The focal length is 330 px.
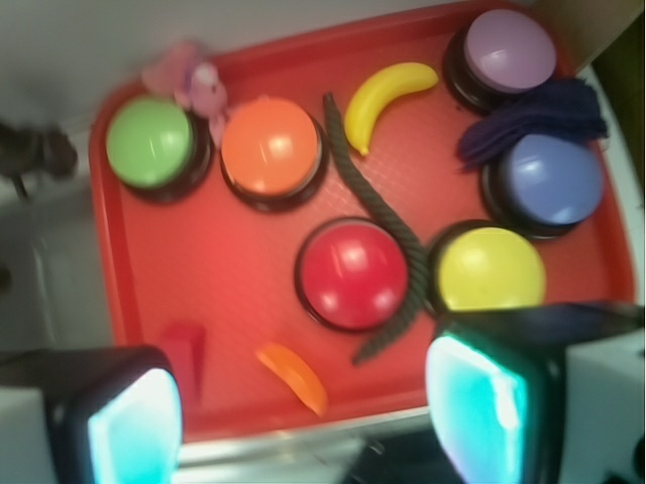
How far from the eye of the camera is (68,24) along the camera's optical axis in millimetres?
223

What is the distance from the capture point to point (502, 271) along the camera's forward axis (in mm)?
224

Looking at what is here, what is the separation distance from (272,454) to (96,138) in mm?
304

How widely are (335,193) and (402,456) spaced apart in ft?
0.663

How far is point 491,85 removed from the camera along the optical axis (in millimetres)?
239

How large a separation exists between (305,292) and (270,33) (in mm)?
217

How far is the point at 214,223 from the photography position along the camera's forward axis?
279 millimetres

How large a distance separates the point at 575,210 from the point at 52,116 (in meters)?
0.450

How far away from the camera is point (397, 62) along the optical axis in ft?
0.903

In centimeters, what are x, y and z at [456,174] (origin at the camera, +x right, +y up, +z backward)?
(12.0, 5.7, -26.2)

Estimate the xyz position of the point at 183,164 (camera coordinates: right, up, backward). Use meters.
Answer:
(-0.099, 0.066, -0.265)

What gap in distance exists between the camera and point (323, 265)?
0.778ft

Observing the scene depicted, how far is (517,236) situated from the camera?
0.227 meters

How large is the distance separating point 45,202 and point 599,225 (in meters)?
0.490

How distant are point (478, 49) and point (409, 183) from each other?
11.2 centimetres

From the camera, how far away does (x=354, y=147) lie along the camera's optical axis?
0.259m

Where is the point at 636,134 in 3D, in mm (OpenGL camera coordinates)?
(286, 97, -254)

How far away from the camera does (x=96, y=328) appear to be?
289 millimetres
